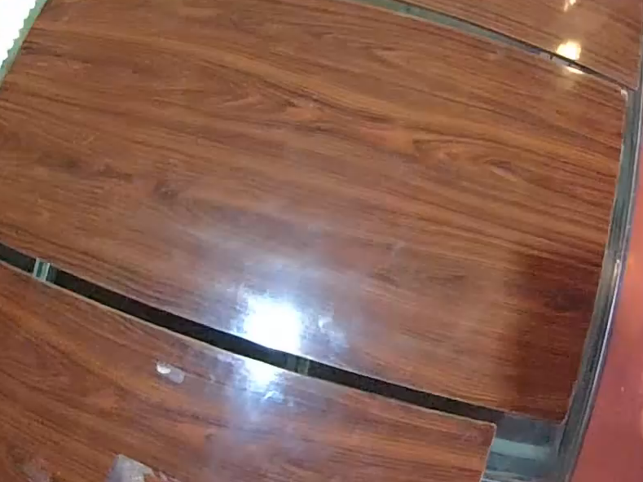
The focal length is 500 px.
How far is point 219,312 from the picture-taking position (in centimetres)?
73.5

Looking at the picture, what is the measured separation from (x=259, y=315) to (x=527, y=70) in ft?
1.946

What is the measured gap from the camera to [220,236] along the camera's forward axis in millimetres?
739

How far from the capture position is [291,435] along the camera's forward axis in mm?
695

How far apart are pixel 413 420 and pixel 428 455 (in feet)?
0.199

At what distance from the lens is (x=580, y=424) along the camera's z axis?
3.377ft

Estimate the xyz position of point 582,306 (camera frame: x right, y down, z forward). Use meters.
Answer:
(0.405, 0.103, 0.702)

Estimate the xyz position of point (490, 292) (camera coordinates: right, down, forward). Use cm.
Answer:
(24.7, 7.6, 70.4)

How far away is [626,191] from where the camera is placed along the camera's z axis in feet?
3.500

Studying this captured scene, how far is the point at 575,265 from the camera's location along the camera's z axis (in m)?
0.707

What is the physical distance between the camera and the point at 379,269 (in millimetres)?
716

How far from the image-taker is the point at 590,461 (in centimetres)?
102.0

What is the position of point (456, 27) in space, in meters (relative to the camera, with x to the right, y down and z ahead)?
(0.219, -0.369, 0.778)

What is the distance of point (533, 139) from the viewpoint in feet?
2.425
